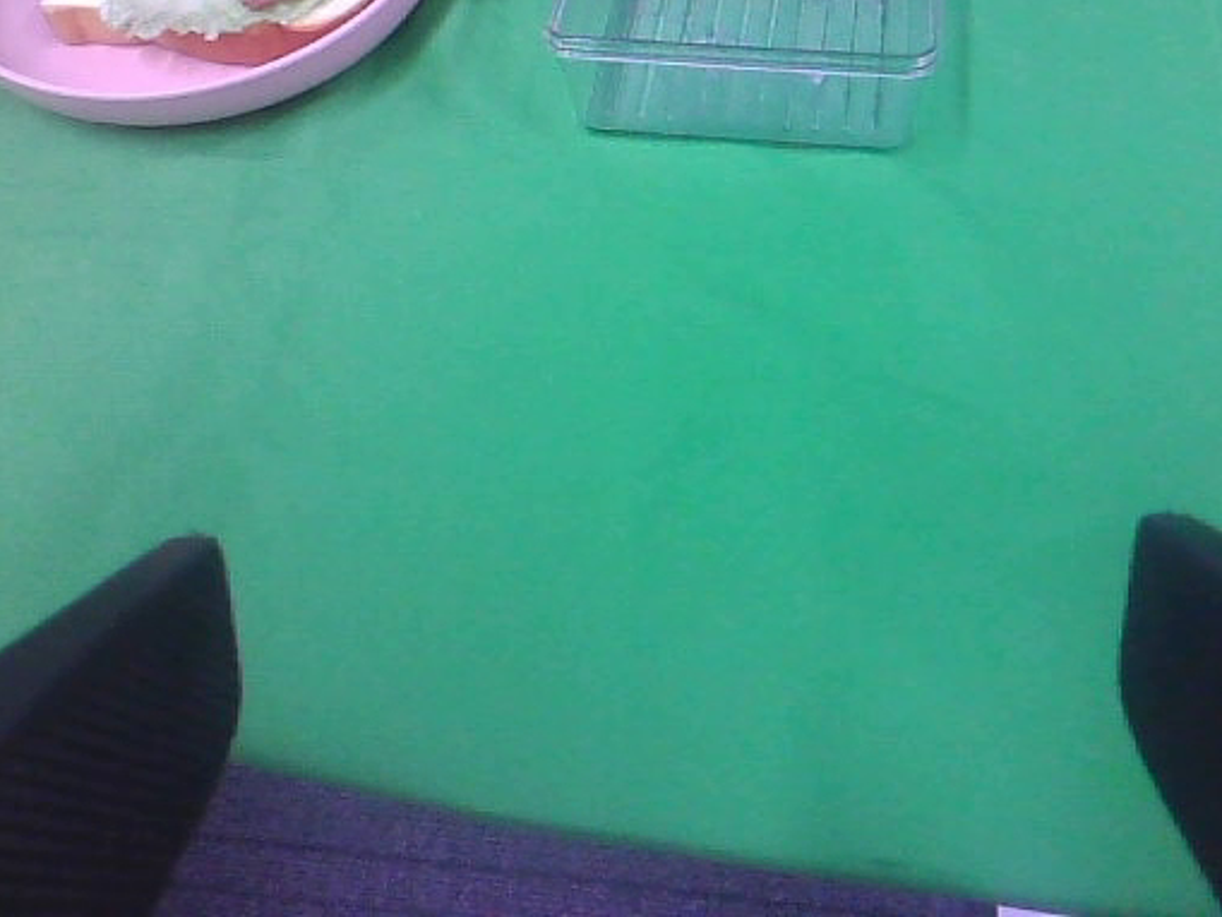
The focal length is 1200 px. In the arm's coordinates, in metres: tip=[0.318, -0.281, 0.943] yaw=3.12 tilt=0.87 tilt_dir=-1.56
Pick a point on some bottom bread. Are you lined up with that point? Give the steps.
Bottom bread: at (70, 8)
Spot straight below the gripper: (673, 823)
Gap right in the image: about -0.222 m
Gap up in the image: about 0.282 m
Image right, in the arm's axes = (cos(yaw), sin(yaw)) = (cos(3.12), sin(3.12)) = (-1.000, 0.022)
Image up, in the arm's axes = (-sin(yaw), cos(yaw)) = (-0.022, -1.000)
Move = gap right * image right + gap up * image up = -0.222 * (-1.000, 0.022) + 0.282 * (-0.022, -1.000) = (0.216, -0.287) m
Goal = tip + move = (0.318, -0.281) + (0.216, -0.287) = (0.534, -0.568) m
Distance to move = sqrt(0.216^2 + (-0.287)^2) = 0.359 m
Lined up (within 0.02 m)? 0.359 >= 0.02, so no
